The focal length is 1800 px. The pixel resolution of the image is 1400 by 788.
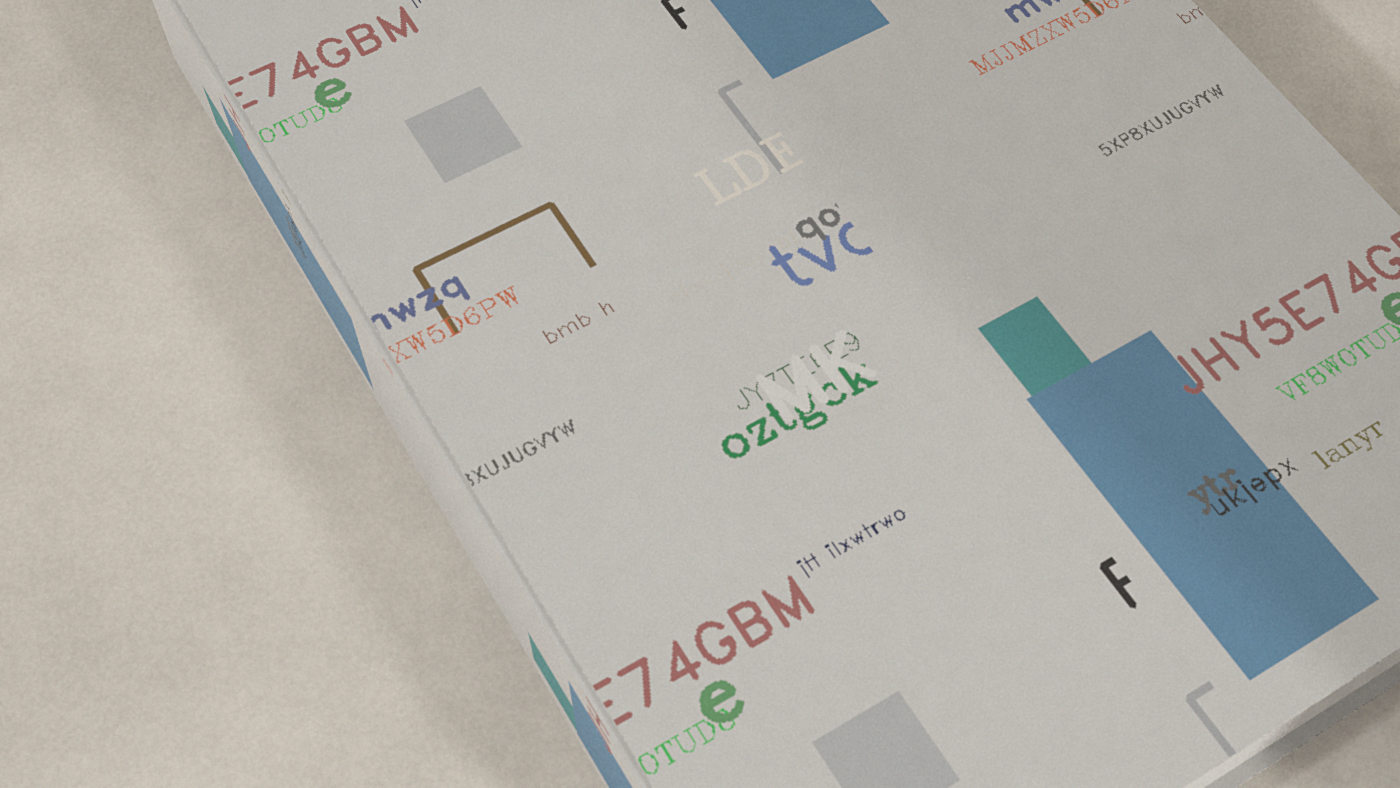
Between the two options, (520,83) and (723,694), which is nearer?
(723,694)

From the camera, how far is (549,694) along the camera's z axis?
0.230m

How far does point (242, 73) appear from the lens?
9.53 inches

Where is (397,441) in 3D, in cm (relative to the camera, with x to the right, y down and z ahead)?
(-4.2, 0.7, 24.8)

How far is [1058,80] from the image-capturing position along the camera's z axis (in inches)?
9.53

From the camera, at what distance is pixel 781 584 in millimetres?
206

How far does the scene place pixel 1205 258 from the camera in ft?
0.748

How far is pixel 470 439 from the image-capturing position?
21.5 cm

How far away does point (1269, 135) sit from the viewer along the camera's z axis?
0.779 ft

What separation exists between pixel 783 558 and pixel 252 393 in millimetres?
87

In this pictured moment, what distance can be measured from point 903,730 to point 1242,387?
61 mm

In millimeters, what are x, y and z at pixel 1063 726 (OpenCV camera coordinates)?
(40, 36, 198)

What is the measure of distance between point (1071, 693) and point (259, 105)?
0.423 ft

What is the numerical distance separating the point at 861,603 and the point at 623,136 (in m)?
0.072

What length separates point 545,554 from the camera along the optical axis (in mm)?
208

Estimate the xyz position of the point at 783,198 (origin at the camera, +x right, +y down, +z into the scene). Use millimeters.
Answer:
(11, -25, 232)

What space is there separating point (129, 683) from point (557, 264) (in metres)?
0.077

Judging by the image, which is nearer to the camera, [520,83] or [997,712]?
[997,712]

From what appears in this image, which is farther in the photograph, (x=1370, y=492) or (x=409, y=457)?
(x=409, y=457)

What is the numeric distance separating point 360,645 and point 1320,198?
0.449ft

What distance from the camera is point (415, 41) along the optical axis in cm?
24.5
